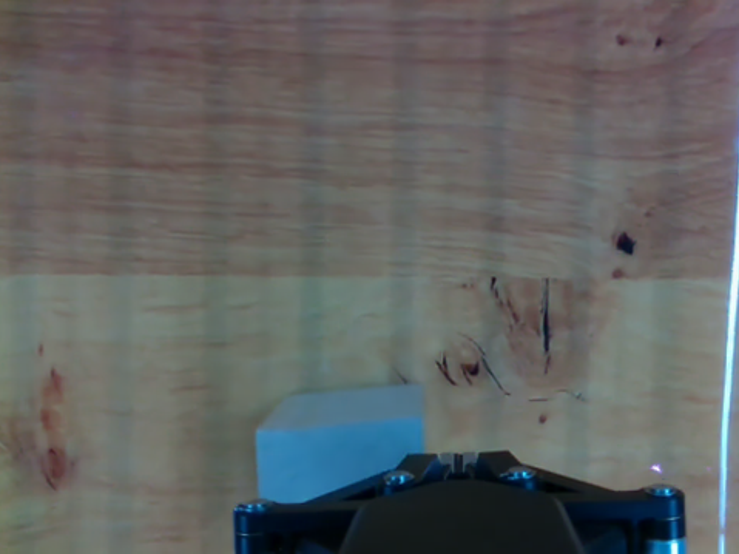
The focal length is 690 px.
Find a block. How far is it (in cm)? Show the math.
Location: (337, 437)
Endpoints: (256, 452), (422, 436)
Apparent size = sqrt((422 - 256)**2 + (452 - 436)**2) = 167 px
Real size ~ 5.9 cm
Depth = focal length * real size / apparent size = 690 * 5.9 / 167 = 24.4 cm
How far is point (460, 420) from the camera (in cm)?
31.7
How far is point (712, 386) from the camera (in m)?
0.325
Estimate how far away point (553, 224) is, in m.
0.317
